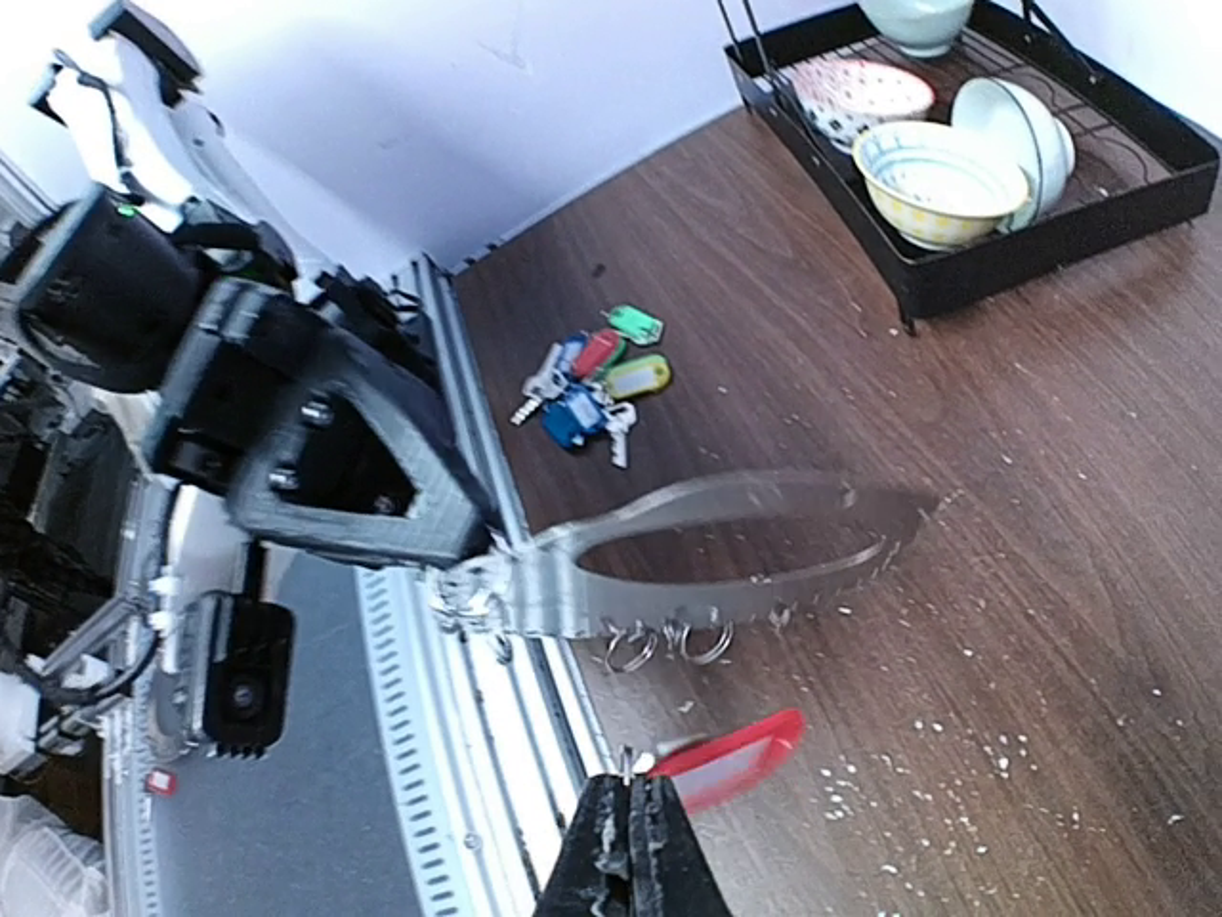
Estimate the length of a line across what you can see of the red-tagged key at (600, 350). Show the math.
Real span: about 4.8 cm
Edges: (574, 377), (617, 334)
Span in the image = sqrt((617 - 574)^2 + (377 - 334)^2) = 61 px
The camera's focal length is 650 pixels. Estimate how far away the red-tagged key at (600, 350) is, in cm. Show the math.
Distance = focal length * real span / span in the image = 650 * 4.8 / 61 = 51.1 cm
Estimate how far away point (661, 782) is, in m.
0.09
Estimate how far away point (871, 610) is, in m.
0.33
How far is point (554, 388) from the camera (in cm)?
50.1
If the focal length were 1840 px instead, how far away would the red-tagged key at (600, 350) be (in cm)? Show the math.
Distance = focal length * real span / span in the image = 1840 * 4.8 / 61 = 144.8 cm
